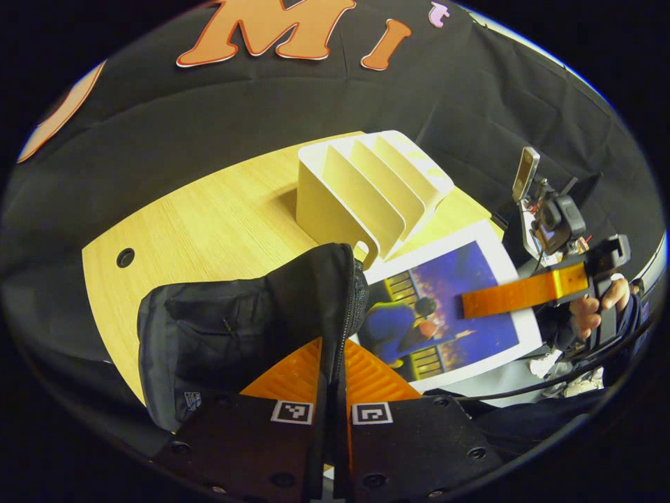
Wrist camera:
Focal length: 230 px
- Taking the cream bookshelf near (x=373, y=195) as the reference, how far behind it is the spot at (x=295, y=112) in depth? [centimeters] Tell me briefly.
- About 12.7 cm.
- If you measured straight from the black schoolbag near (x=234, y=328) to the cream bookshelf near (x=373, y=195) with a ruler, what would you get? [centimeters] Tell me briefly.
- I'd say 36.0 cm.
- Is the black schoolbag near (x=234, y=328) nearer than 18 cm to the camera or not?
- no
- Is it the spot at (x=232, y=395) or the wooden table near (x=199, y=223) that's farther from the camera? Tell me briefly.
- The wooden table near (x=199, y=223), by depth.
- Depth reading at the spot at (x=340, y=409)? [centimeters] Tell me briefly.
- The depth is 6.8 cm.
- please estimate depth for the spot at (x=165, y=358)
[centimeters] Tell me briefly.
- Its depth is about 22.5 cm.
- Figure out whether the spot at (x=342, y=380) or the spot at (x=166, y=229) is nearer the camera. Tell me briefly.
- That's the spot at (x=342, y=380).
